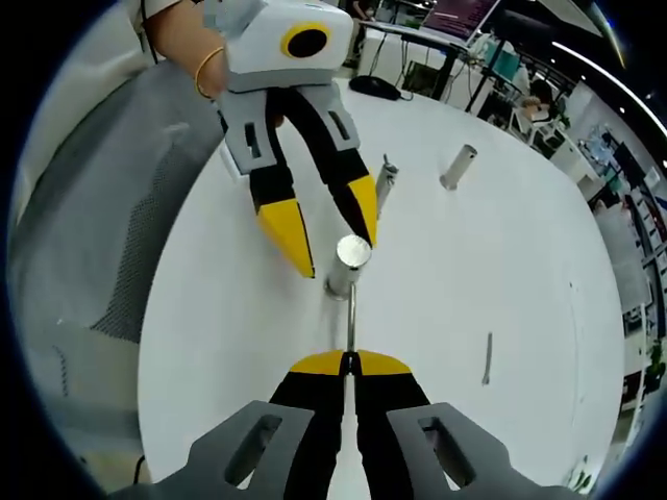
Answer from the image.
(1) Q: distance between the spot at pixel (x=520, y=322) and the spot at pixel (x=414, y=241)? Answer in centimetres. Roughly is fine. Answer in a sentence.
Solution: The distance of the spot at pixel (x=520, y=322) from the spot at pixel (x=414, y=241) is about 16 cm.
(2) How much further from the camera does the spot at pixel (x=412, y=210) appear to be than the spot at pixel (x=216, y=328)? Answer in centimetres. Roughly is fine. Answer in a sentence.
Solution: The range offset of the spot at pixel (x=412, y=210) beyond the spot at pixel (x=216, y=328) is 8 cm.
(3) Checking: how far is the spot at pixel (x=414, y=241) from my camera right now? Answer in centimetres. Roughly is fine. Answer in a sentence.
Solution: In this image, the depth of the spot at pixel (x=414, y=241) is roughly 21 cm.
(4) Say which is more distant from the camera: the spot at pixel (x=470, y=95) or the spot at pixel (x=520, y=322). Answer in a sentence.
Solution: Out of the spot at pixel (x=470, y=95) and the spot at pixel (x=520, y=322), the one further from the camera is the spot at pixel (x=470, y=95).
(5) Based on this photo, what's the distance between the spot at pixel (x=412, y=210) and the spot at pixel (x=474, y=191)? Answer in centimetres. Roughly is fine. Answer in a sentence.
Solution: As the crow flies, the spot at pixel (x=412, y=210) to the spot at pixel (x=474, y=191) is 13 cm.
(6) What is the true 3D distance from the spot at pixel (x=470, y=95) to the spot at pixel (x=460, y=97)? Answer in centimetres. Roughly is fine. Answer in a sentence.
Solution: From the spot at pixel (x=470, y=95) to the spot at pixel (x=460, y=97) it is 10 cm.
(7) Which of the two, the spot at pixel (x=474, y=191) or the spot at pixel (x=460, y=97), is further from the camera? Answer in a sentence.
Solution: Ranking the spot at pixel (x=474, y=191) and the spot at pixel (x=460, y=97) by depth, the farther comes out as the spot at pixel (x=460, y=97).
